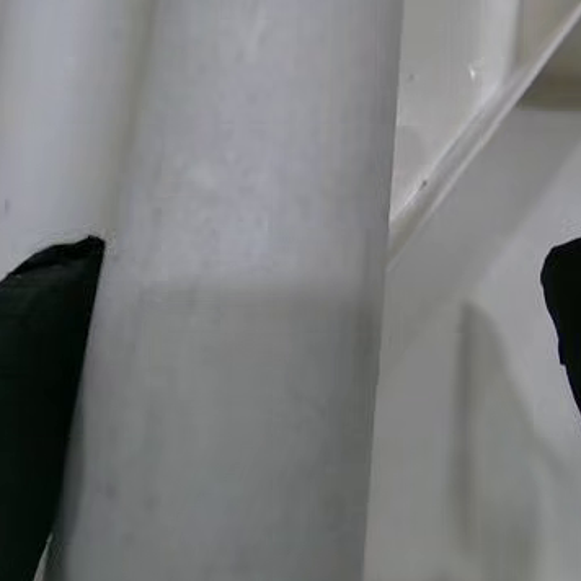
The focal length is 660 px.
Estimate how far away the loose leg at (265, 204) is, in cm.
8.2
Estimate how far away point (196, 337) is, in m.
0.071
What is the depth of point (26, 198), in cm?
11.9
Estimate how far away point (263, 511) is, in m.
0.067
